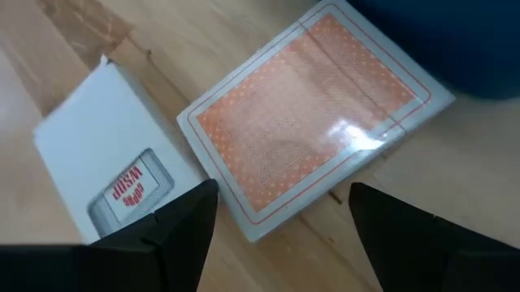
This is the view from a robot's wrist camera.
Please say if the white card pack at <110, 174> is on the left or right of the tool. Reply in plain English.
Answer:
Horizontally, the white card pack at <110, 174> is offset from the gripper to the left.
